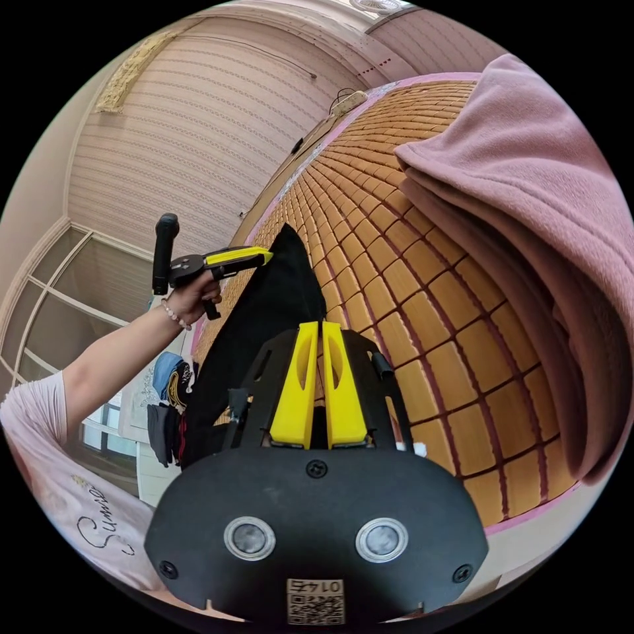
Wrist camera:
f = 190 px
Now find how far the spot at pixel column 236, row 238 is from the spot at pixel column 417, row 189. Measure in inches. Reply in plain English.
Answer:
The vector from the spot at pixel column 417, row 189 to the spot at pixel column 236, row 238 has a length of 61.6 inches.
the spot at pixel column 242, row 250 or the spot at pixel column 417, row 189 nearer to camera
Reply in plain English.
Answer:
When the spot at pixel column 242, row 250 and the spot at pixel column 417, row 189 are compared by distance to the camera, the closer is the spot at pixel column 417, row 189.
Tell me the distance between the camera and the spot at pixel column 428, row 217. Measure in inches. Reply in plain English.
Answer:
The spot at pixel column 428, row 217 appears at a camera distance of 4.6 inches.
How far does the spot at pixel column 196, row 356 lie from the point of view of this shot in inches? Reply in plain English.
Answer:
The distance from the camera to the spot at pixel column 196, row 356 is 43.0 inches.
From this vantage point, how far off is the spot at pixel column 236, row 238 in inches? Reply in plain English.
Answer:
From where the picture was taken, the spot at pixel column 236, row 238 is about 53.5 inches away.
am i right that the spot at pixel column 431, row 209 is further from camera than the spot at pixel column 382, row 277
Answer:
no
Could you work out the distance between the spot at pixel column 196, row 356 and the spot at pixel column 242, row 250 in inches? Reply in plain English.
Answer:
A string stretched from the spot at pixel column 196, row 356 to the spot at pixel column 242, row 250 would measure 43.9 inches.
